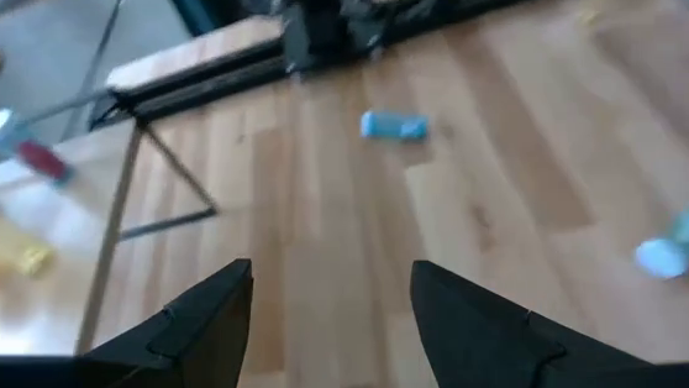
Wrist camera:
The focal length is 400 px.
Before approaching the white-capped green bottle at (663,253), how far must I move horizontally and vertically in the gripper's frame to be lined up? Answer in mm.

right: 230, down: 63

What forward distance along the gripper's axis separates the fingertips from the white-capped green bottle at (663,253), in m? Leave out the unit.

0.143

